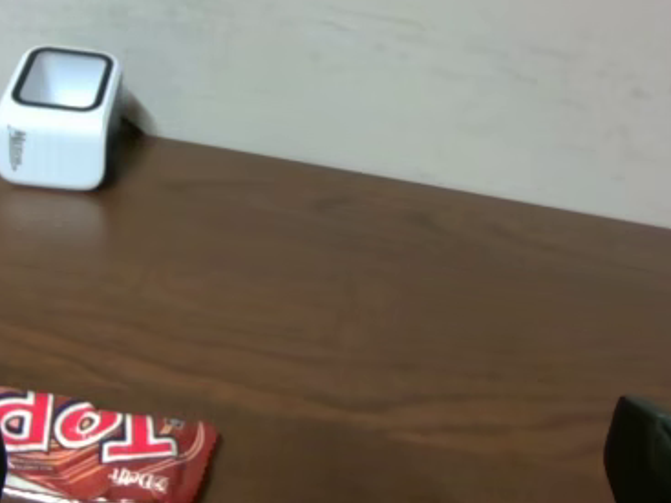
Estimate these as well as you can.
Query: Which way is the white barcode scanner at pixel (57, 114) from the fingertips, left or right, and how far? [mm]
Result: Roughly 189 mm to the left for the white barcode scanner at pixel (57, 114).
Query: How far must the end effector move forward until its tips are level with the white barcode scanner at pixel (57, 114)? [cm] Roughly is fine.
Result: 38 cm more.
